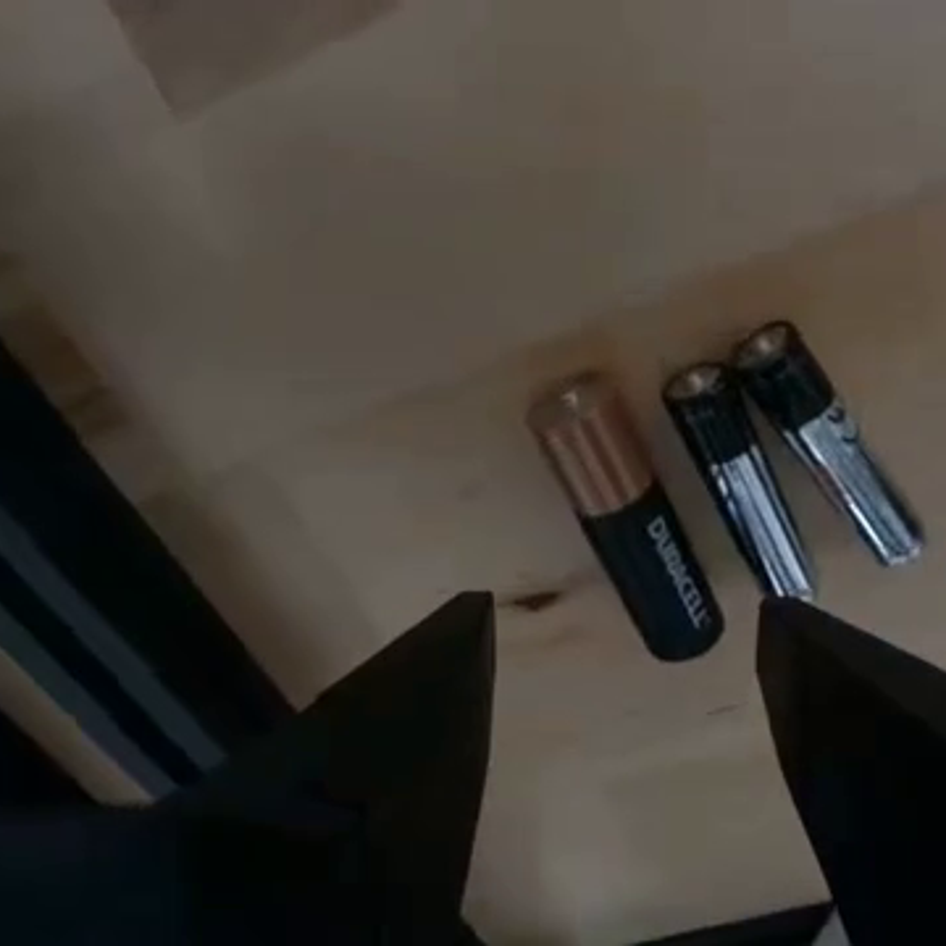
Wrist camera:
Query: Suppose the right side of the image were blacked out. Would the silver-and-black battery at (781, 371) be hidden?
Result: Yes.
Query: Which way, right or left in the camera's view, would the copper-and-black battery at (576, 419) move if kicked on the side turned toward the silver-and-black battery at (781, 371)?
Result: Left.
